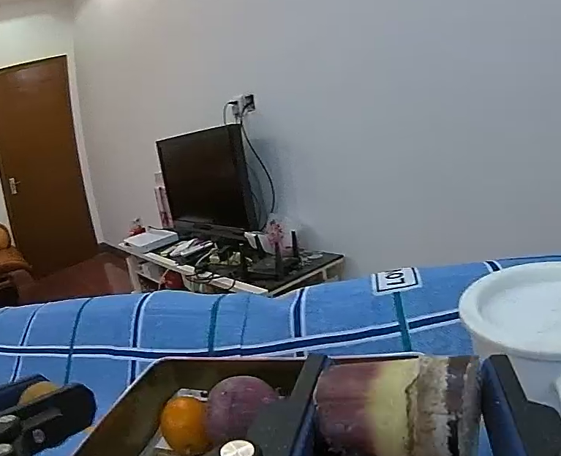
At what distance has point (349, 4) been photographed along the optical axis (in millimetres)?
1366

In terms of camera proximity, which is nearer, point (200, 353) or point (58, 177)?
point (200, 353)

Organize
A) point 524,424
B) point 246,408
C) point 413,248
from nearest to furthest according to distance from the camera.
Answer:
point 524,424, point 246,408, point 413,248

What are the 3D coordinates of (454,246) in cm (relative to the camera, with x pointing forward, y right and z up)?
(129.4, 52.7, -5.4)

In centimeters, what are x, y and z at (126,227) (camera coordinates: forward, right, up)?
(370.9, -133.9, 1.8)

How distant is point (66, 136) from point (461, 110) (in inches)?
164.52

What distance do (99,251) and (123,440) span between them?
4.613m

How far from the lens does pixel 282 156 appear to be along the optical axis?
1.823m

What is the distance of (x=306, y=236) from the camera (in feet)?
5.995

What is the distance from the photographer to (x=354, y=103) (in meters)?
1.461

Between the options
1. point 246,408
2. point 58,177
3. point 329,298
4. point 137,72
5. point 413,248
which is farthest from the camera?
point 58,177

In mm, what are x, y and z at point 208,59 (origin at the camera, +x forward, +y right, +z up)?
(2093, -386, 812)

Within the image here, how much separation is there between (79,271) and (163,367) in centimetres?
424.7

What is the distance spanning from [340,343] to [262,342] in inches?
2.43

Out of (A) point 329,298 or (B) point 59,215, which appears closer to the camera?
(A) point 329,298

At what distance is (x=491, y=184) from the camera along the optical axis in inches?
45.01

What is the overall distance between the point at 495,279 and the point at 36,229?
4676 millimetres

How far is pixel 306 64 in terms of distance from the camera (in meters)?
1.592

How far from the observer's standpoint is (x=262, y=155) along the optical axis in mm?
1929

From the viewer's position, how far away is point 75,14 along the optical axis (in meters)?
3.932

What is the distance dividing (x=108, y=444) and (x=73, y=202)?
4593 mm

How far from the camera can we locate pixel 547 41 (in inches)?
35.53

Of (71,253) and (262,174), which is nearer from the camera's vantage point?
(262,174)
